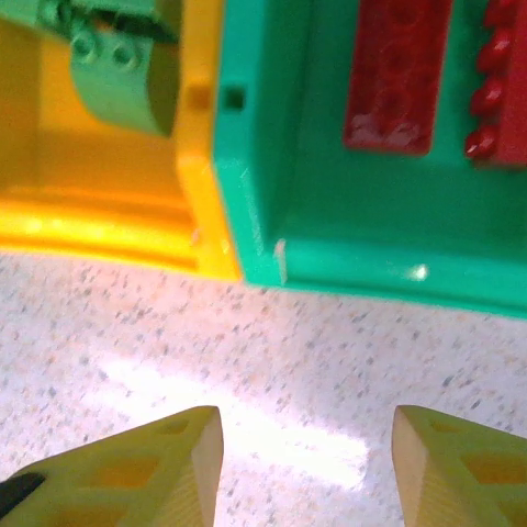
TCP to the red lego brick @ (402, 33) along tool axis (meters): 0.10
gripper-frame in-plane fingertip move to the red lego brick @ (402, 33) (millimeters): 34 to the right; 80 up
